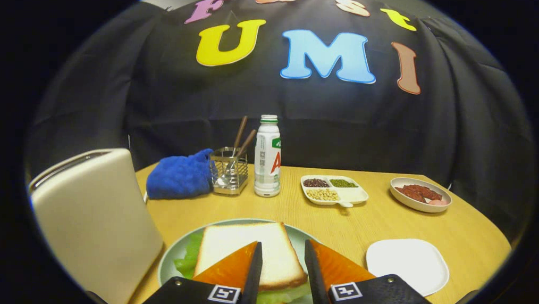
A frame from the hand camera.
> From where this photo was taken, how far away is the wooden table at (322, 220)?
approximately 0.293 meters
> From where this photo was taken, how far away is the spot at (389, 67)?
approximately 0.502 meters
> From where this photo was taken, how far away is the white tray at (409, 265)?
approximately 0.125 meters
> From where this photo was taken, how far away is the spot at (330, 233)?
approximately 0.247 meters
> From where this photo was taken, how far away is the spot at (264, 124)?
approximately 0.381 meters
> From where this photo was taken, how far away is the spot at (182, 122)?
approximately 0.697 meters
